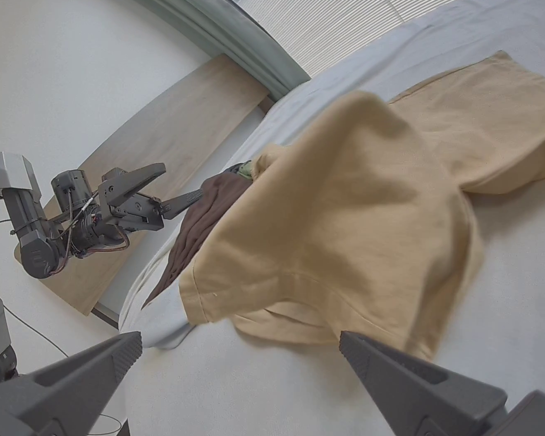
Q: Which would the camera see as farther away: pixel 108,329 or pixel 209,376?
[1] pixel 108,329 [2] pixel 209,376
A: 1
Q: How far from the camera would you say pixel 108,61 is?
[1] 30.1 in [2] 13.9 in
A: 1
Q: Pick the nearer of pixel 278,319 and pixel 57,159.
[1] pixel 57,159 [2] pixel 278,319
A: 2
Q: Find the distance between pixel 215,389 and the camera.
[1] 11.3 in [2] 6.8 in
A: 2
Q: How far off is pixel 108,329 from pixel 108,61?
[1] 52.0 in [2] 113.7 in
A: 1
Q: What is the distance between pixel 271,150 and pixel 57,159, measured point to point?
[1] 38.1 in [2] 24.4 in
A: 1
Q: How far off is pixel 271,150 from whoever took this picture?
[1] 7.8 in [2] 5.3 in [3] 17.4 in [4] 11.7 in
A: 4
